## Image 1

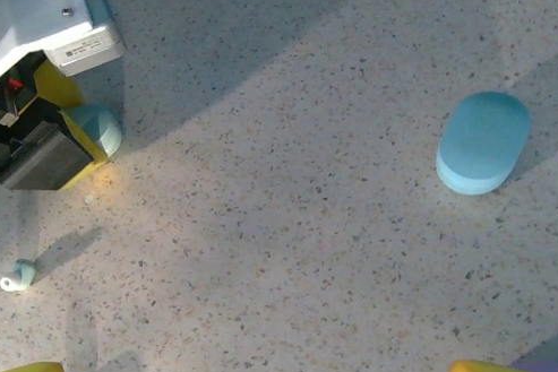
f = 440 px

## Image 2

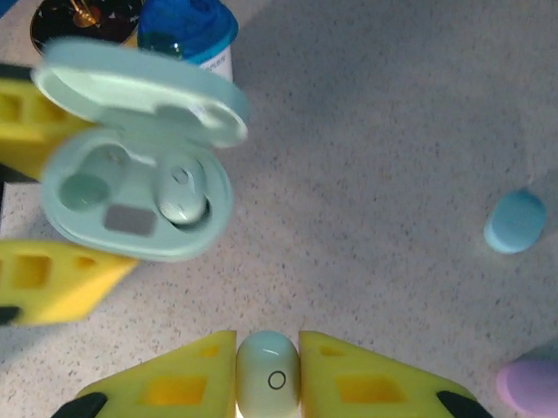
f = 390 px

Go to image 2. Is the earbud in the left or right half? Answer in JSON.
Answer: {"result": "left"}
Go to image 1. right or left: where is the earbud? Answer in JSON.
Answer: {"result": "left"}
